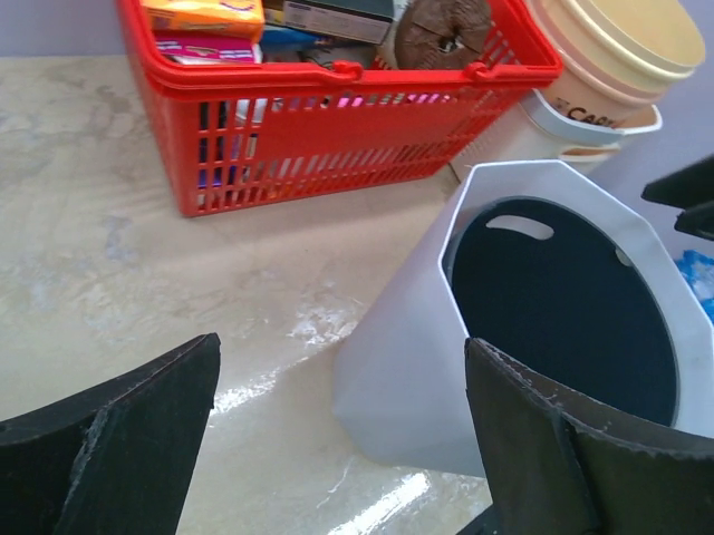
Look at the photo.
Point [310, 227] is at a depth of 22.1 in.
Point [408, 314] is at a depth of 10.6 in.
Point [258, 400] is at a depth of 17.6 in.
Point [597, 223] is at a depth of 13.3 in.
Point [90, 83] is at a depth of 20.8 in.
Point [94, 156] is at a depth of 19.3 in.
